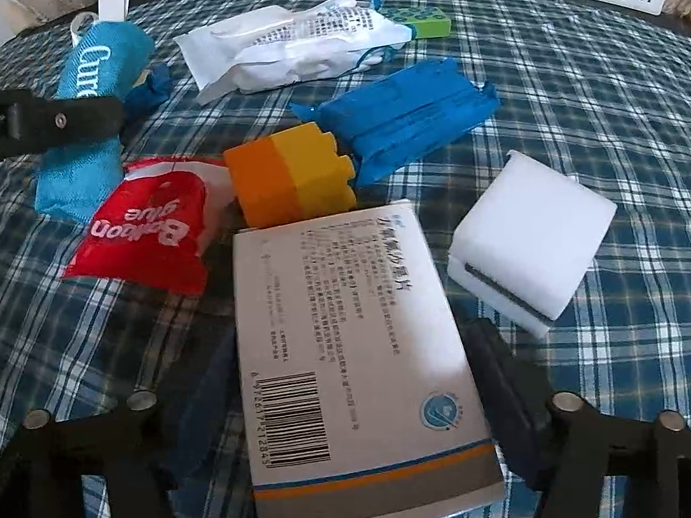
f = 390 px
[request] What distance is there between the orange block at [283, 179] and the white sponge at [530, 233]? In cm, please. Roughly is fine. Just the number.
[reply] 8
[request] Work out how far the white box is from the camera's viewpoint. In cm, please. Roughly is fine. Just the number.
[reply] 10
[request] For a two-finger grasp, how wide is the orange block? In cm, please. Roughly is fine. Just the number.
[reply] 4
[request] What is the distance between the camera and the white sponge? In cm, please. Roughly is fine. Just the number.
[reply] 12
